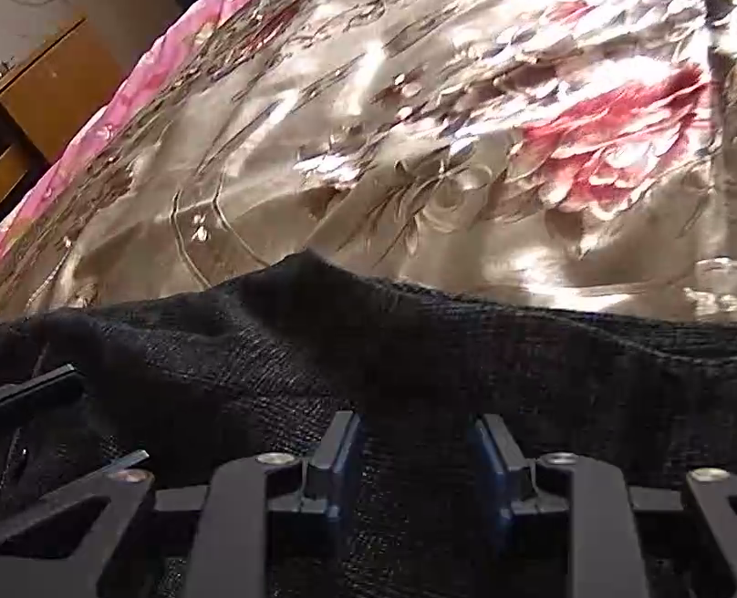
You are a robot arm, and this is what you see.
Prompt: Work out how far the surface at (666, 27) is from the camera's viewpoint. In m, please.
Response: 0.296 meters

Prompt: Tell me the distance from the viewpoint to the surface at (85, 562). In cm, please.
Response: 6.5 centimeters

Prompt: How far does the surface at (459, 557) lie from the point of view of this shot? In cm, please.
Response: 15.6 centimeters

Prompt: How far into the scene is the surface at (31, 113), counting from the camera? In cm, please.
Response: 136.0 centimeters

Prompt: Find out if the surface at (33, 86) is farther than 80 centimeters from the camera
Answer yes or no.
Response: yes

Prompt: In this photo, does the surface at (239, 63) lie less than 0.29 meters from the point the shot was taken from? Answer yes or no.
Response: no

